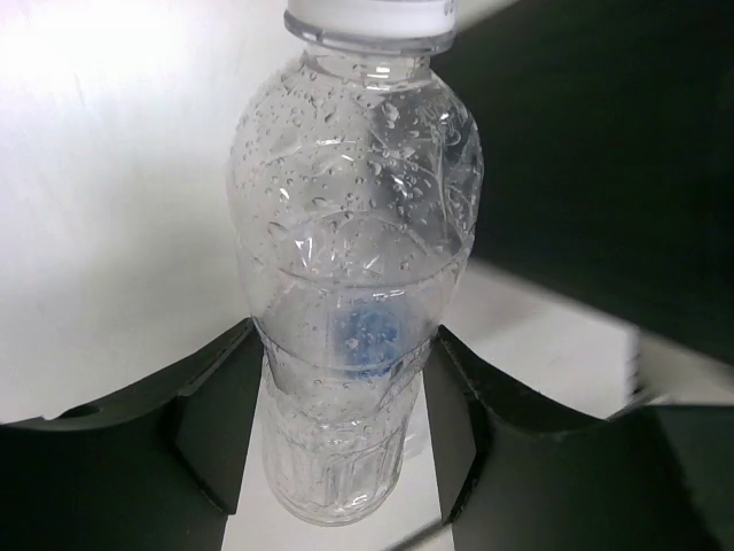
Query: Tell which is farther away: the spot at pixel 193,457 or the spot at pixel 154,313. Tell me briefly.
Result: The farther one is the spot at pixel 154,313.
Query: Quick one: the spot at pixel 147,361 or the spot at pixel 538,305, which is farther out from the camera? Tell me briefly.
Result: The spot at pixel 538,305 is deeper.
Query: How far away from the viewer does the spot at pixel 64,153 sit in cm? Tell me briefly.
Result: 26.6 centimetres.
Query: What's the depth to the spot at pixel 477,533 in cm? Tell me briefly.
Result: The camera is 8.0 centimetres from the spot at pixel 477,533.
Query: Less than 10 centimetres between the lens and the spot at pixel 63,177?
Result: no
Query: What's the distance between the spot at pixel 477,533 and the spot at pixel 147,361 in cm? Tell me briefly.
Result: About 29.3 centimetres apart.
